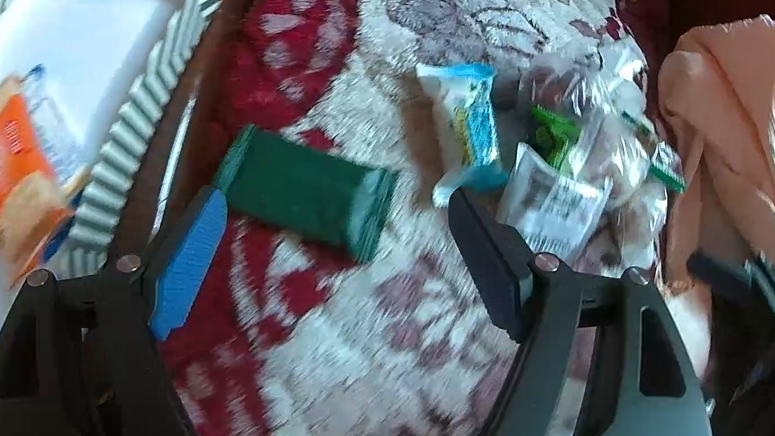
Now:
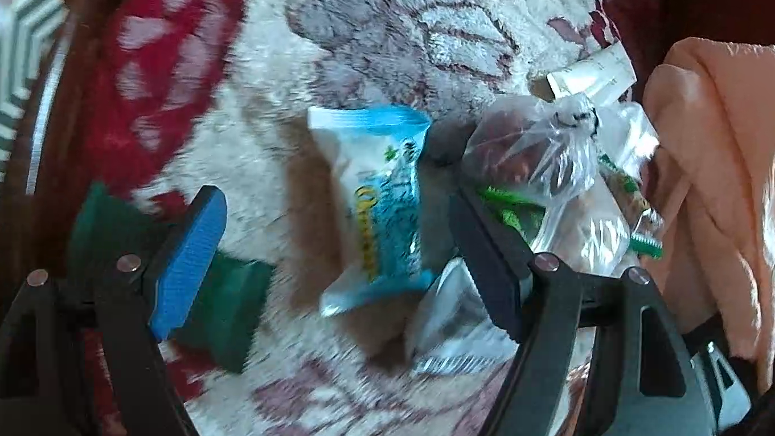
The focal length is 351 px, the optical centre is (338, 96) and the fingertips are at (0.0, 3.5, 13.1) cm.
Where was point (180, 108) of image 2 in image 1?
[319, 71]
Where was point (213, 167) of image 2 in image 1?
[348, 108]
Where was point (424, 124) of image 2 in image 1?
[491, 73]
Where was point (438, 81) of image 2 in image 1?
[495, 53]
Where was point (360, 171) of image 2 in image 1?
[455, 97]
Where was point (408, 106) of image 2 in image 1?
[479, 64]
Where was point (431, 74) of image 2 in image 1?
[490, 49]
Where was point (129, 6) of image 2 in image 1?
[262, 7]
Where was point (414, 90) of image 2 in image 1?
[481, 57]
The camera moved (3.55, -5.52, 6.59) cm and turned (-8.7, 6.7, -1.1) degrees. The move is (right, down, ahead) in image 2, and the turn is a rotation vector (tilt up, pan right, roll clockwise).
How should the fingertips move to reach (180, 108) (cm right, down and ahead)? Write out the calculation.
Same point in image 1: (319, 71)
Lens distortion: too large to triangulate
Estimated depth ≈ 14.7 cm
Right of the camera ≈ -7.1 cm
Down from the camera ≈ 0.6 cm
From the fingertips = (right, down, depth) - fingertips = (-7.1, 0.6, 14.7) - (0.0, 3.5, 13.1) = (-7.1, -2.9, 1.6) cm
Is that point where the fingertips would close? no
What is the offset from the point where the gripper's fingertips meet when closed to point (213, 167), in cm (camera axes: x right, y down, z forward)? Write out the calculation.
Same point in image 1: (348, 108)
Lens distortion: small
Corrected for the turn = (348, 108) rotated by (8.7, -6.7, 1.1) degrees = (307, 54)
Disparity in y = 54 - 167 = -113 px
Pixels from centre = 54 - 96 = -42 px
Depth = (focal length × move down - pixels from centre × move ahead) / disparity = (351 × (-5.52) - (-42) × 6.59) / (-113) = (-1937.52 - (-276.78)) / (-113) = -1660.74 / (-113) = 14.7 cm
Right of the camera ≈ -5.5 cm
Down from the camera ≈ 3.2 cm
From the fingertips = (right, down, depth) - fingertips = (-5.5, 3.2, 14.7) - (0.0, 3.5, 13.1) = (-5.5, -0.3, 1.6) cm
Is that point where the fingertips would close? no
